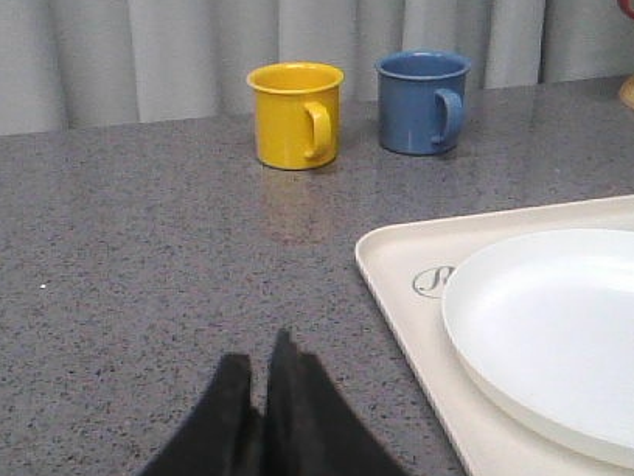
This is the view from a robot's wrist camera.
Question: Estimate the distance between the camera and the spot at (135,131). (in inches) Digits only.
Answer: 28.0

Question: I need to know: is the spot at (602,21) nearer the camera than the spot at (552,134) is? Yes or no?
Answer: no

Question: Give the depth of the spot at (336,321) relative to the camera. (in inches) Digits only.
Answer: 16.8

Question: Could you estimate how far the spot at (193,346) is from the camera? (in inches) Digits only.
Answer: 16.0

